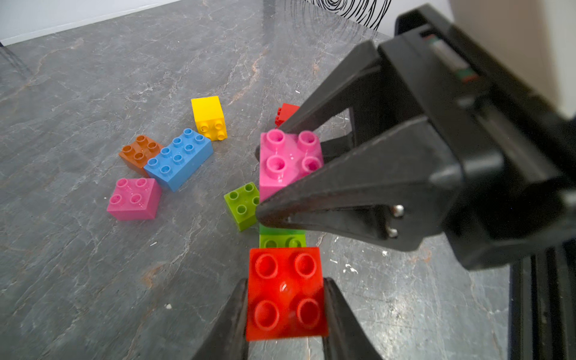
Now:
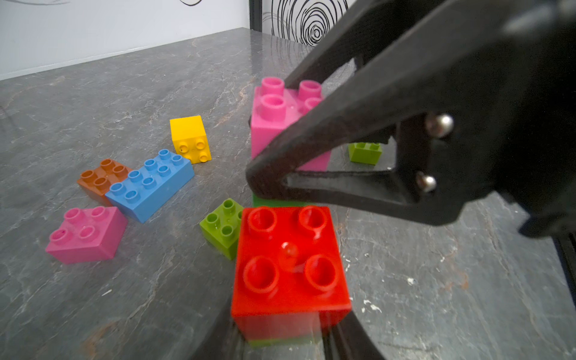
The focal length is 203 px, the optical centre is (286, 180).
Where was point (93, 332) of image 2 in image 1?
[148, 270]
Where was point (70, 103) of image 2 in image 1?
[94, 70]
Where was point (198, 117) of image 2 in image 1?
[216, 97]
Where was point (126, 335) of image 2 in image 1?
[171, 274]
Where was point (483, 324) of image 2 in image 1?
[433, 288]
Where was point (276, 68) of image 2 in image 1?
[289, 38]
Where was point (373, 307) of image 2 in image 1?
[352, 269]
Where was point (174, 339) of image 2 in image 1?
[205, 279]
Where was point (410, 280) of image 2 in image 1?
[385, 252]
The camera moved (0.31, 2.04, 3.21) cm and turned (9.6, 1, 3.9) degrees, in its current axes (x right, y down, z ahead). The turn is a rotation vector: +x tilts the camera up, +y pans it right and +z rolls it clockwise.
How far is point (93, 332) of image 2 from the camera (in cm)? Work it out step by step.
Same point in image 1: (148, 270)
Lens distortion: small, but non-square pixels can throw off triangulation
Depth by eye ≈ 12.1 cm
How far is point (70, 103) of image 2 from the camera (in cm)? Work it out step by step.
Same point in image 1: (94, 70)
Lens distortion: small, but non-square pixels can throw off triangulation
Depth by eye ≈ 28.2 cm
